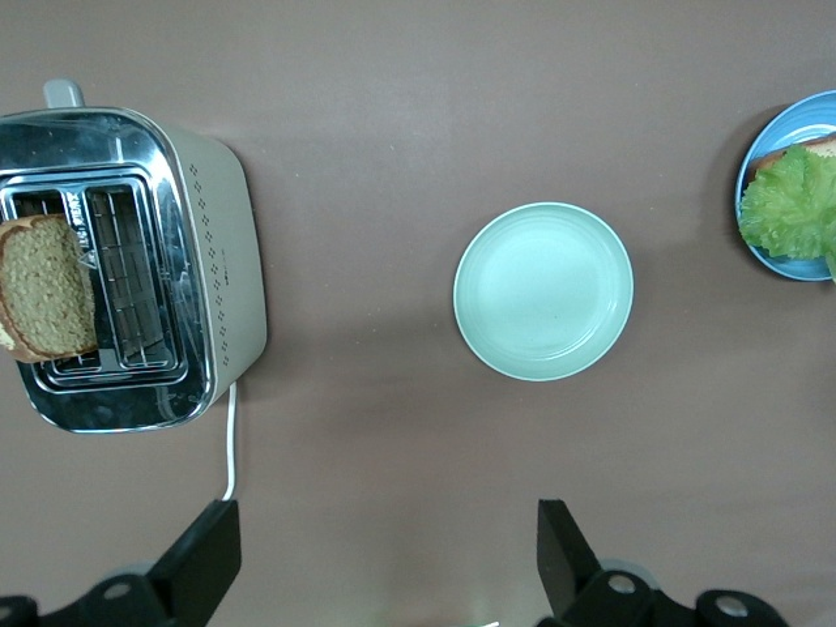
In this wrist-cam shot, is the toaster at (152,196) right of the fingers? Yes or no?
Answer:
No
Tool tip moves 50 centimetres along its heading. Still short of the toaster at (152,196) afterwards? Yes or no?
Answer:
No
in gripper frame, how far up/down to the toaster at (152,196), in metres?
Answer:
Shift 0.134 metres up.
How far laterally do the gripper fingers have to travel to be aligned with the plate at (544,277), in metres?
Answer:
It comes to 0.146 metres to the right.
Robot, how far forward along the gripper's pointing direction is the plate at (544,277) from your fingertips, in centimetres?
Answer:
41.2 centimetres along the approach axis.
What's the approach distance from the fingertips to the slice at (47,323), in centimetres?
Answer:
Roughly 20.6 centimetres.
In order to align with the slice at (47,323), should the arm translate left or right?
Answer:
That's left.
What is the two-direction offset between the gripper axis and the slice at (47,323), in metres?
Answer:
You'd move 0.264 metres to the left and 0.041 metres up.
